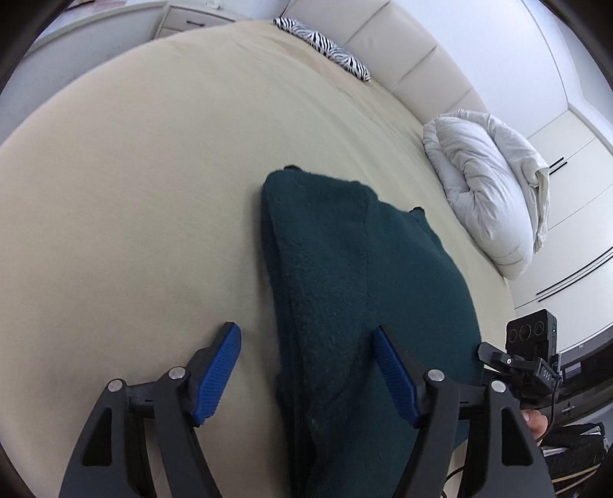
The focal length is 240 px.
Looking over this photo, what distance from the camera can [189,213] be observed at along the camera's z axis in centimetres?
10.7

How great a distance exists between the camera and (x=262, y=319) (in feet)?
0.35

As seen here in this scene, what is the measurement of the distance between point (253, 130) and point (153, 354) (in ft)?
0.58

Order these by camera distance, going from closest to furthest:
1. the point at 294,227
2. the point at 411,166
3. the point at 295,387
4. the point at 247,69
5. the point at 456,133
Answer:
the point at 295,387 < the point at 294,227 < the point at 247,69 < the point at 411,166 < the point at 456,133

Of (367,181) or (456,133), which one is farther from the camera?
(456,133)

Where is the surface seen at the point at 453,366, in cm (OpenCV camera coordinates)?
(11.4, 7.9, 14.6)

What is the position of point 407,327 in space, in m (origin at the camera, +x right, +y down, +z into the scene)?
(0.065, 0.041, 0.140)

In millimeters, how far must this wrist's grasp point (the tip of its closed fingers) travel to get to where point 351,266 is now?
43

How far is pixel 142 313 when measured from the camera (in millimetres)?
76

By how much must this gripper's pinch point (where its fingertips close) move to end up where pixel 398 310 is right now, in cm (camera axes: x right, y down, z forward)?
(5.8, -0.6, 1.1)

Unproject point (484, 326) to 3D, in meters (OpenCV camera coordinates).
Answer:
(0.337, 0.116, 0.345)

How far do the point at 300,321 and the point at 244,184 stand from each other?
9.1 cm

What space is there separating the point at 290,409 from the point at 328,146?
24.1 centimetres

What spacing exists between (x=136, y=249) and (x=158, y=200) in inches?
1.17

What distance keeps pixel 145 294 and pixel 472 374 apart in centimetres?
23.5

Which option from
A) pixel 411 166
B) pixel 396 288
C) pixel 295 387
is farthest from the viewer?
pixel 411 166

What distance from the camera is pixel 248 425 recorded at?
0.264ft

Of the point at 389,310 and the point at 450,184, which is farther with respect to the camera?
the point at 450,184

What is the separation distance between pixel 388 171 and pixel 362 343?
28.5cm

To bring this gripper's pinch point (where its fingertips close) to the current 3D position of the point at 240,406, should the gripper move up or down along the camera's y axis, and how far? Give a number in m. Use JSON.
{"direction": "down", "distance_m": 0.024}

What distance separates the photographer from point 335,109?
319mm

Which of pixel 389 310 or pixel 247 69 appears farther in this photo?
pixel 247 69

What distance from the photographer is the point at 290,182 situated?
145 millimetres

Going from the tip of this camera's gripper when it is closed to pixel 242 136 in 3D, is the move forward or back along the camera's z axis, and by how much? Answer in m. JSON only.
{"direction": "forward", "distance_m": 0.026}

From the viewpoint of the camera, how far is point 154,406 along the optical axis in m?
0.05

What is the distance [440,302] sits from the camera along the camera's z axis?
0.17 metres

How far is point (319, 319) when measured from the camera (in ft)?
0.36
